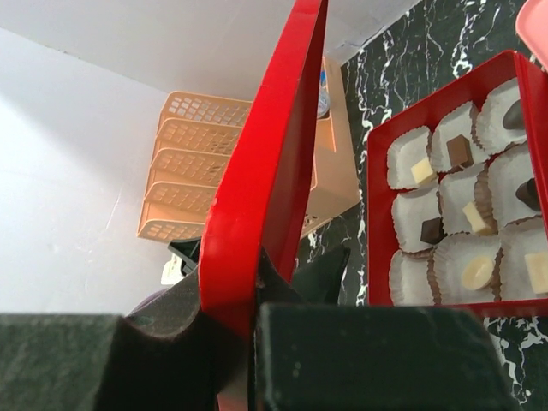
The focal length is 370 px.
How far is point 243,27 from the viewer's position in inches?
27.61

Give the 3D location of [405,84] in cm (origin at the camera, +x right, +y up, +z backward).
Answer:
(20.2, 18.7, -58.2)

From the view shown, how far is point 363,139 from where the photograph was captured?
2.073ft

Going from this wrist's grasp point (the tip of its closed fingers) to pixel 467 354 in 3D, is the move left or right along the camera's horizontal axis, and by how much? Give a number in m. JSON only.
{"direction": "right", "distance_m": 0.031}

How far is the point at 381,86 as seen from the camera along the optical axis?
62.9 centimetres

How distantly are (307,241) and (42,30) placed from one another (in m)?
0.708

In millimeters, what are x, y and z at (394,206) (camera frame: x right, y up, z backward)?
(162, -2, -509)

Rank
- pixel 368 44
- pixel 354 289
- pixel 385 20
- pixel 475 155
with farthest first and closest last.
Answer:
1. pixel 368 44
2. pixel 385 20
3. pixel 354 289
4. pixel 475 155

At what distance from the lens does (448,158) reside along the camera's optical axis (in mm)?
456

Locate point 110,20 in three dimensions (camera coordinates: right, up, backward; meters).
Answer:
(-0.324, 0.366, -0.715)

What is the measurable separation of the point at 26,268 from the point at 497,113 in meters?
0.779

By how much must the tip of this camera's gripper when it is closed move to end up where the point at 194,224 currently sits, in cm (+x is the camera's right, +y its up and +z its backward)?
(-12.8, -1.5, -51.2)

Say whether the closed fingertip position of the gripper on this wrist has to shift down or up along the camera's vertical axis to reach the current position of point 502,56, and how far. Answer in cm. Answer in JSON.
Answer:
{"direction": "up", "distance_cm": 16.9}

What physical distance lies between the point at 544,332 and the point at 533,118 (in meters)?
0.192

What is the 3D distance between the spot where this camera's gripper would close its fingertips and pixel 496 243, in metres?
0.330

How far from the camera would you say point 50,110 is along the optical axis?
75.7 centimetres

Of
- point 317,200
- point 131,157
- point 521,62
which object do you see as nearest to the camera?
point 521,62

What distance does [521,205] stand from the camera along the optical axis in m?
0.369

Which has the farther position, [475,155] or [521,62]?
[475,155]

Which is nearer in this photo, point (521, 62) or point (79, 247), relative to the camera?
point (521, 62)

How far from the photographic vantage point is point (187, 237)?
69.0 centimetres

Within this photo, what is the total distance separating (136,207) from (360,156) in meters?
0.482

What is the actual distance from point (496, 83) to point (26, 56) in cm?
86.4

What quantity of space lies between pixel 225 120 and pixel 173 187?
0.234m

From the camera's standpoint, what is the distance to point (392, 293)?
0.470 meters

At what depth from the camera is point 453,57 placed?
1.683ft

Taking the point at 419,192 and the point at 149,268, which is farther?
the point at 149,268
